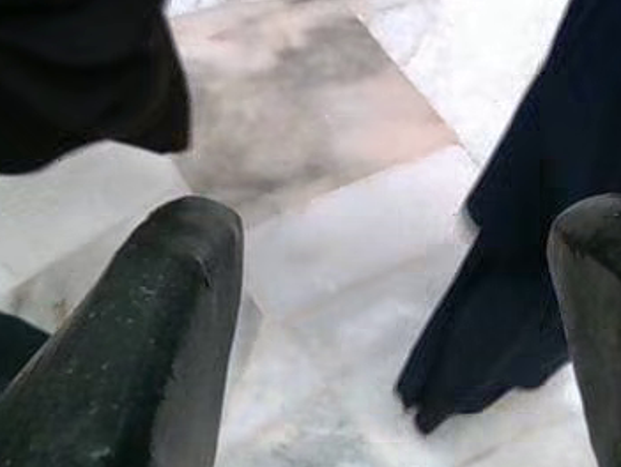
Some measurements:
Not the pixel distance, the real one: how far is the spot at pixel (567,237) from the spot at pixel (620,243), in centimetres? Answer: 1.3
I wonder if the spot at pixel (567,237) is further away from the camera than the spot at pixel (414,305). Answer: No.
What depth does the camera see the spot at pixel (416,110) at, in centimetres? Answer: 89.1
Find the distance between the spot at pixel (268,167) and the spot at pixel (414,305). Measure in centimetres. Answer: 25.2
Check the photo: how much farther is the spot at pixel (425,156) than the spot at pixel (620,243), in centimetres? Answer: 78.4
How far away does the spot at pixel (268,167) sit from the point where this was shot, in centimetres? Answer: 89.5
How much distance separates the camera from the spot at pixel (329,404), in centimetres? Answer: 77.2
